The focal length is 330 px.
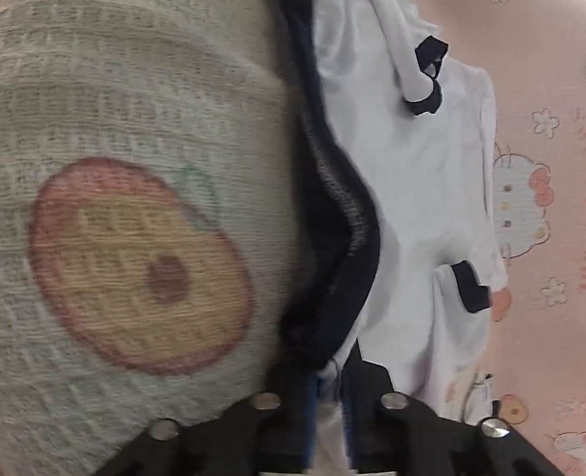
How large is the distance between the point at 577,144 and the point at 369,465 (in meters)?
0.663

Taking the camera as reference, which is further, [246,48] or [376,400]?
[246,48]

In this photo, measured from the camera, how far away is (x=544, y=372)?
1.591 ft

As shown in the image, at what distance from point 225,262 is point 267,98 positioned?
63 millimetres

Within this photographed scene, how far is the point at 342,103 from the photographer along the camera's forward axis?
0.143 meters

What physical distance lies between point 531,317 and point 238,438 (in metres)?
0.656

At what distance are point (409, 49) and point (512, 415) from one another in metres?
0.675

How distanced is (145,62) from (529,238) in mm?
633

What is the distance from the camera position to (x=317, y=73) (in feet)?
0.386

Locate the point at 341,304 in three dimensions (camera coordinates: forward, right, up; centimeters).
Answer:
(10.3, 1.5, -2.1)

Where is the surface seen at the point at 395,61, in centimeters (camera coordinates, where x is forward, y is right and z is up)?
(17.7, 6.1, 11.1)

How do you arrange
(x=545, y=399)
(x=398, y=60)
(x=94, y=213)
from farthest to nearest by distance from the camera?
(x=545, y=399), (x=398, y=60), (x=94, y=213)

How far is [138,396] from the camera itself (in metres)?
0.071

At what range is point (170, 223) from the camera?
0.084 meters

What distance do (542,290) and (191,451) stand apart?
0.660m

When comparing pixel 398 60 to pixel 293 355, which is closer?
pixel 293 355

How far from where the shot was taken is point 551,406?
0.464 m

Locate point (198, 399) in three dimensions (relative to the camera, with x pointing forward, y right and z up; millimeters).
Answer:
(84, -28, -46)

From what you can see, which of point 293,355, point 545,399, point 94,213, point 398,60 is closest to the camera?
point 94,213

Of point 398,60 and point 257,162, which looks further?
point 398,60

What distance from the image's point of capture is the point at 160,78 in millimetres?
82

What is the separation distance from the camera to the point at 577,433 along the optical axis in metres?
0.388

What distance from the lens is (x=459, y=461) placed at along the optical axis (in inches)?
2.25
